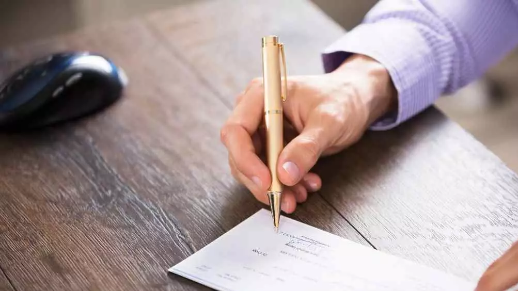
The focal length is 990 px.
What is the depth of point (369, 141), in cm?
72.3
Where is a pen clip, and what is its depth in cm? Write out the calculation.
Pixel: (284, 70)
Endpoints: (281, 43), (285, 101)
Size in pixels = sqrt((285 - 281)^2 + (101 - 43)^2) = 58 px
Real size: about 3.9 cm
Depth = focal length * real size / size in pixels = 990 * 3.9 / 58 = 66.6 cm
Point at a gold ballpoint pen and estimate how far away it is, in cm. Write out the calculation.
Pixel: (273, 117)
Endpoints: (273, 36), (277, 230)
Size in pixels = sqrt((277 - 273)^2 + (230 - 36)^2) = 194 px
Real size: about 13.0 cm
Depth = focal length * real size / size in pixels = 990 * 13.0 / 194 = 66.3 cm
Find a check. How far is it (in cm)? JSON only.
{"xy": [333, 284], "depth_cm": 60.1}
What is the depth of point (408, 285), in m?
0.599
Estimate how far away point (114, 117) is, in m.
0.753
